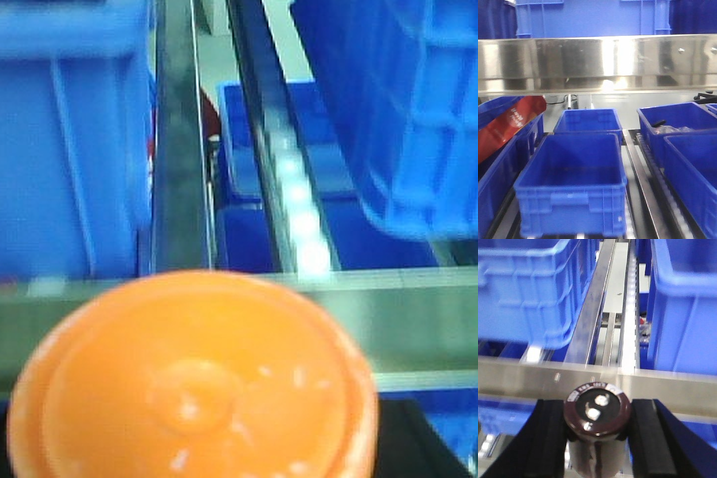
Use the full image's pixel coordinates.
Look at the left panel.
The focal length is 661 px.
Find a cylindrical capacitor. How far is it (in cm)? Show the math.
Pixel: (194, 426)
Edge pixels: (7, 439), (376, 439)
Apparent size = 376 - 7 = 369 px
Actual size ≈ 4.8 cm
Distance from the camera = focal length · actual size / apparent size = 661 · 4.8 / 369 = 8.6 cm
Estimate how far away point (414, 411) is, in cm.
10.5
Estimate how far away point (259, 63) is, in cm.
64.2
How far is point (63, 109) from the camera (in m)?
0.324
